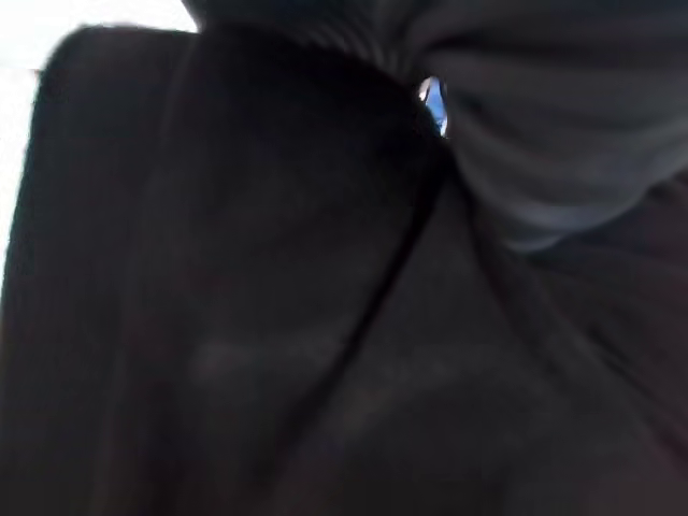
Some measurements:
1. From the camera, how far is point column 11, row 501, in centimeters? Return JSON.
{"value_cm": 6.8}
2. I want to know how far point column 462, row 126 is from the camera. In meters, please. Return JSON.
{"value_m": 0.062}
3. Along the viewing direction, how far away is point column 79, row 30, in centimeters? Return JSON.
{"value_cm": 7.9}
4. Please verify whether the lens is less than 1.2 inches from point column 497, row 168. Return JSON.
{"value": false}
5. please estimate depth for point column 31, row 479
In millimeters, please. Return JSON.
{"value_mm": 70}
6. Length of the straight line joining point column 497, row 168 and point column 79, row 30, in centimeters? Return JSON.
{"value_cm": 10.2}
